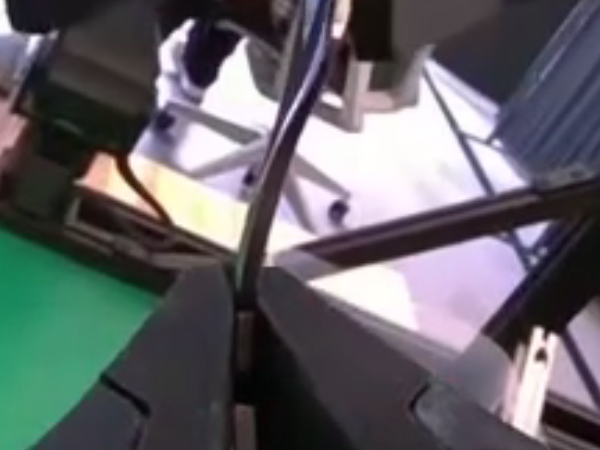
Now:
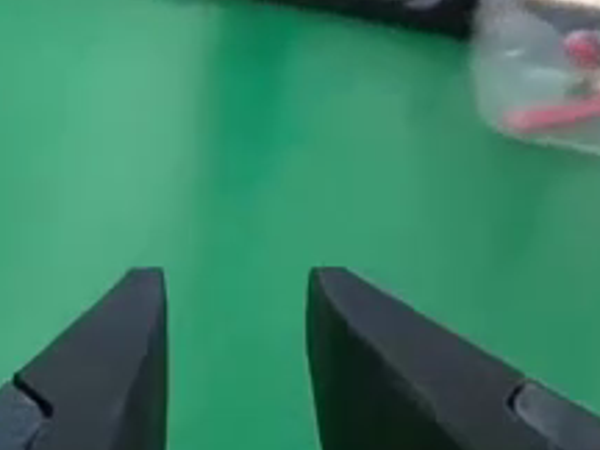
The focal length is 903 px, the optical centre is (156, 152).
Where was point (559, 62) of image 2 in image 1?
hidden
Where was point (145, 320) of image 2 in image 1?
on the gripper
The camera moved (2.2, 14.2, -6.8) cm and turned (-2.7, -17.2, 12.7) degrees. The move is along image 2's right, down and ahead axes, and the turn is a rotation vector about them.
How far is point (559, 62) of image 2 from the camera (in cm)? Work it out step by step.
Match in image 1: hidden, so can't triangulate
Depth ≈ 55.1 cm
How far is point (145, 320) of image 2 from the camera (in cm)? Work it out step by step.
Match in image 1: it moves with the camera, so can't triangulate
Depth ≈ 8.8 cm
